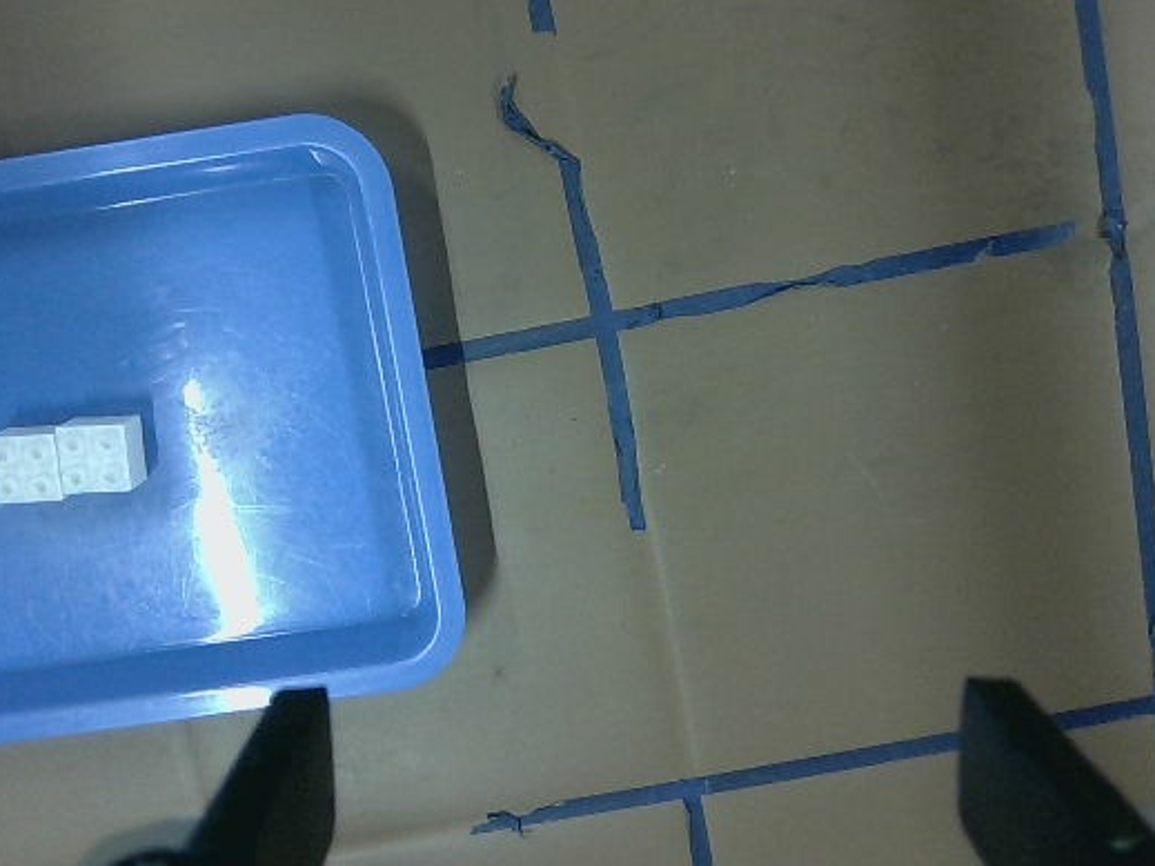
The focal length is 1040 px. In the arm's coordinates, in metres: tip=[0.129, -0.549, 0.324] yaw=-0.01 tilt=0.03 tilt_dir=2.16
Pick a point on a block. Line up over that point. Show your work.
Block: at (21, 453)
Spot straight below the gripper: (601, 392)
Offset right in the picture ≈ -0.267 m
Offset up in the picture ≈ -0.020 m
Picture right, in the arm's axes = (cos(yaw), sin(yaw)) = (cos(-0.01), sin(-0.01)) = (1.000, -0.010)
Picture up, in the arm's axes = (-sin(yaw), cos(yaw)) = (0.010, 1.000)
Move = offset right * picture right + offset up * picture up = -0.267 * (1.000, -0.010) + (-0.020) * (0.010, 1.000) = (-0.267, -0.017) m
Goal = tip + move = (0.129, -0.549) + (-0.267, -0.017) = (-0.138, -0.566) m
Length of the move = sqrt((-0.267)^2 + (-0.017)^2) = 0.268 m
Lined up before the move (within 0.02 m)? 0.268 >= 0.02, so no
